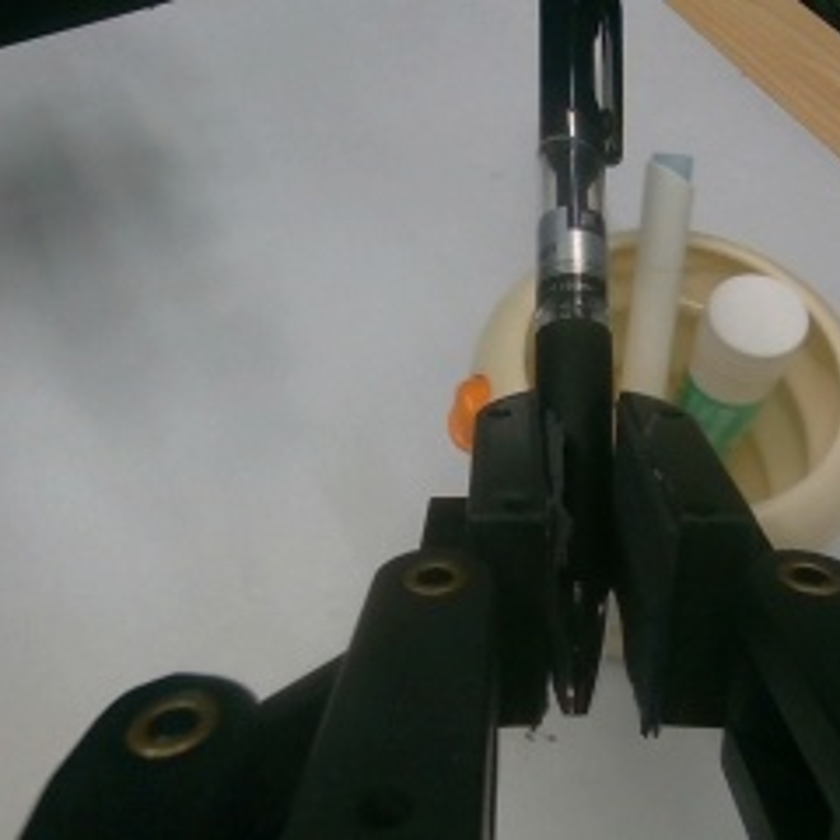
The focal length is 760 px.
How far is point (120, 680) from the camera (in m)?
0.239
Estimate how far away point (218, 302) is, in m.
0.312
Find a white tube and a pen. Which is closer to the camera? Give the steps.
White tube: pixel (666, 176), depth ~ 18.6 cm
Pen: pixel (561, 323), depth ~ 11.7 cm
Comparison: 11.7 < 18.6
Answer: pen
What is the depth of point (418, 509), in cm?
26.9
